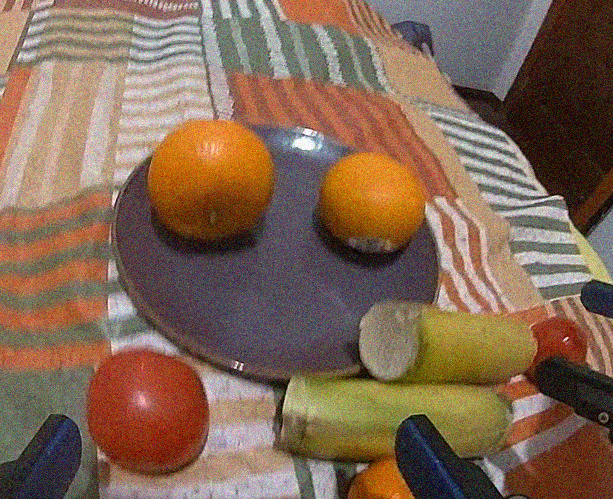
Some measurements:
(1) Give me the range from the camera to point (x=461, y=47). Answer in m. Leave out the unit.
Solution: 1.766
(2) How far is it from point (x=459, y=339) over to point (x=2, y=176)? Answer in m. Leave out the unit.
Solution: 0.306
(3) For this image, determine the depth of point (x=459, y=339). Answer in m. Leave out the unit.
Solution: 0.173
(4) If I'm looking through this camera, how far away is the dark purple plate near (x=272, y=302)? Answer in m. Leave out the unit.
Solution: 0.217
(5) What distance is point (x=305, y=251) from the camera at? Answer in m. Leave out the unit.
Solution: 0.247
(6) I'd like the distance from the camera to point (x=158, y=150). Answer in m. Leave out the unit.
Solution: 0.200
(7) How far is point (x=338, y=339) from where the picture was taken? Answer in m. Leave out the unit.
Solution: 0.208
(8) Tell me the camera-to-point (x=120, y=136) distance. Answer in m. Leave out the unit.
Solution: 0.276
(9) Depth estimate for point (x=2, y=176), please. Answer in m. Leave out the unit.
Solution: 0.233
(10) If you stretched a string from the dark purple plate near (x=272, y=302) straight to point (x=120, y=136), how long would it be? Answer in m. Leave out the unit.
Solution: 0.174
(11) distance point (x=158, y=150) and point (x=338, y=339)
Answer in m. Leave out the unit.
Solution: 0.135
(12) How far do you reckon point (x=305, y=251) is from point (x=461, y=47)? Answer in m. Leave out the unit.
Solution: 1.989
